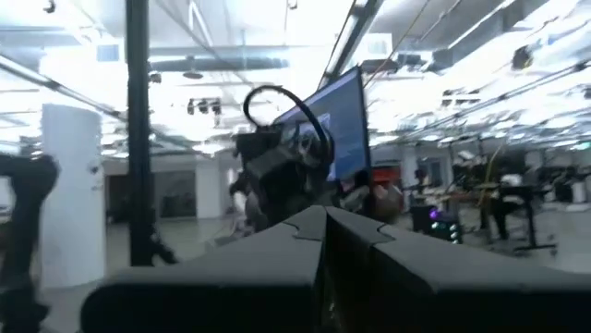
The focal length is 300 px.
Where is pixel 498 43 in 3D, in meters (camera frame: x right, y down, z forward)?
(2.886, -1.778, 4.250)

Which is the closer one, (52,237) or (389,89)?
(52,237)

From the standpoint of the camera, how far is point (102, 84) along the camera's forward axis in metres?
4.37

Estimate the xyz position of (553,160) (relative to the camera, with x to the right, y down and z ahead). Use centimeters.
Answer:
(455.8, -14.4, 526.7)

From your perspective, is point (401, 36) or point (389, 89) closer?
point (401, 36)

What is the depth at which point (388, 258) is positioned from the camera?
0.189ft

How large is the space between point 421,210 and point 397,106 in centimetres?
193.9

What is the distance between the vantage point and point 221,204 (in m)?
5.12

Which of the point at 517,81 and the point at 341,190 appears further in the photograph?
the point at 517,81

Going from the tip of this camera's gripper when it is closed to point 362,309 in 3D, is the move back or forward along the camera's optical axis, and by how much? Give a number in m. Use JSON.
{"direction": "back", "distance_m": 0.049}

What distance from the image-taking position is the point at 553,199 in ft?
17.09

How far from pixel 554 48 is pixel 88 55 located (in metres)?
6.48

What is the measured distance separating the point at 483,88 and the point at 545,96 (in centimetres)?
121.4

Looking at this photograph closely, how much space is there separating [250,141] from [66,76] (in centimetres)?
514.0

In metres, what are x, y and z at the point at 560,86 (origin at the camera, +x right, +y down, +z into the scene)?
(4.378, -1.356, 4.923)

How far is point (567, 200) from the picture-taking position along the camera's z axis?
518.1 cm

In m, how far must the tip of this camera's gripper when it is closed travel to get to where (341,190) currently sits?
0.23

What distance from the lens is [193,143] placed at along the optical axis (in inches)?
205.41

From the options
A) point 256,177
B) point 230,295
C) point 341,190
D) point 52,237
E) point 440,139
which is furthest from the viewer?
point 440,139

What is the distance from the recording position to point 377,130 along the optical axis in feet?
18.30

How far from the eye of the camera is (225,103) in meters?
5.26

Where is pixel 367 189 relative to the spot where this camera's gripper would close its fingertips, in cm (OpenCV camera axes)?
(7.0, 0.5, 22.8)

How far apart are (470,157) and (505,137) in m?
0.71

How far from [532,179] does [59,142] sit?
6.91m

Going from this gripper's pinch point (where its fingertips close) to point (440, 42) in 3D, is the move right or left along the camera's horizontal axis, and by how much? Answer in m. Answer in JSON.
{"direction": "right", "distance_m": 2.067}

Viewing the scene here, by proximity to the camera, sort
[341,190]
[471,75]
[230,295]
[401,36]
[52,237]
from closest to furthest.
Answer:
[230,295]
[341,190]
[52,237]
[401,36]
[471,75]

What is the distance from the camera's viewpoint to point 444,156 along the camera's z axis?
5549 millimetres
